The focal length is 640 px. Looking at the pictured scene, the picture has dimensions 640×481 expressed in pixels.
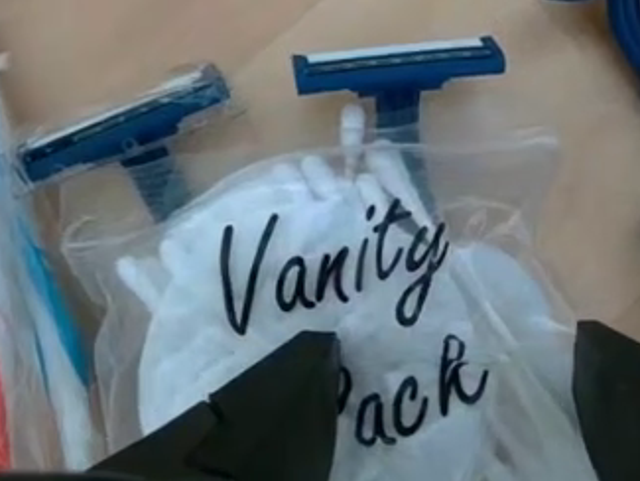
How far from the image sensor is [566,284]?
5.17 inches

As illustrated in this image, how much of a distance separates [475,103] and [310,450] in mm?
81

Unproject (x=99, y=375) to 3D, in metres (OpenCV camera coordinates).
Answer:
(-0.040, 0.025, 0.122)

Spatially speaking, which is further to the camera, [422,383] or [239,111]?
[239,111]

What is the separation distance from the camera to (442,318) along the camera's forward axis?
0.357ft

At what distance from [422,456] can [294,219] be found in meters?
0.046

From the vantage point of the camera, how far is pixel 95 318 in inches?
5.06

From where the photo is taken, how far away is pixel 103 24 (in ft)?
0.443

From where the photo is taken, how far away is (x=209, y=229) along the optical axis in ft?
0.373

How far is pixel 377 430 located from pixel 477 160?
58 millimetres

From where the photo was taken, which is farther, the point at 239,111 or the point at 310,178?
the point at 239,111

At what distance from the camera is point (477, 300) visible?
0.110m

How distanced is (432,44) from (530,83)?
26 mm

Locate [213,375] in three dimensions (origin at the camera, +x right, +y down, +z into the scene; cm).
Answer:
(-1.8, 2.3, 11.1)

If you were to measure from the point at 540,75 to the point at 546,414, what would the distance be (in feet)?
0.230

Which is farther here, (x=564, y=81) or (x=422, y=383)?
(x=564, y=81)

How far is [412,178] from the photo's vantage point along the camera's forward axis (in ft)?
0.379

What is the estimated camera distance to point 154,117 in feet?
0.414

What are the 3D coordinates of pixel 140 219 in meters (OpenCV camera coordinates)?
(-0.036, -0.004, 0.134)

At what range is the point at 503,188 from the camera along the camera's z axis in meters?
0.130

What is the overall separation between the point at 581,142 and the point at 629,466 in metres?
0.073
